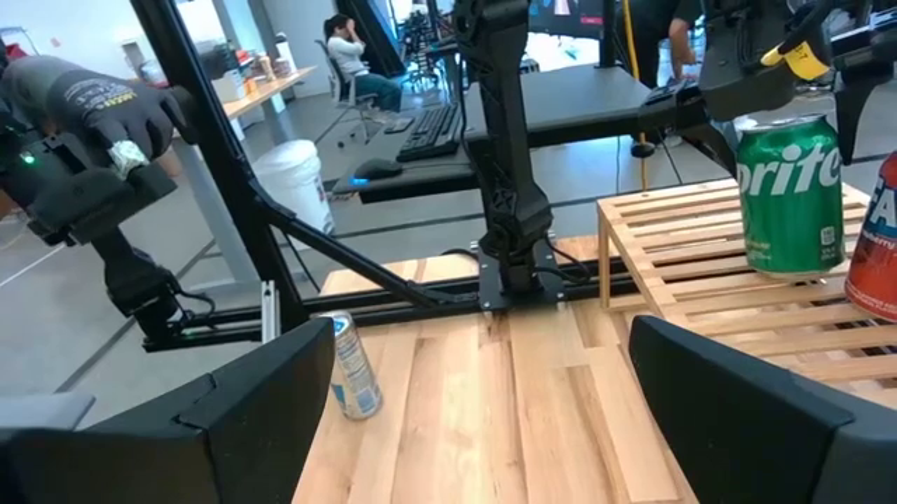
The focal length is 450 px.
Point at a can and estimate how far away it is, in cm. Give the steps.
Location: (789, 196)
Opposite edges: (787, 119), (794, 273)
Size in pixels = √((794 − 787)² + (273 − 119)²) = 154 px
Physical size ≈ 12.0 cm
Distance = focal length × physical size ÷ size in pixels = 450 × 12.0 ÷ 154 = 35.1 cm
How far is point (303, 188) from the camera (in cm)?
270.3
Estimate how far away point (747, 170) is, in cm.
35.9
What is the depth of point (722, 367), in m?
0.076
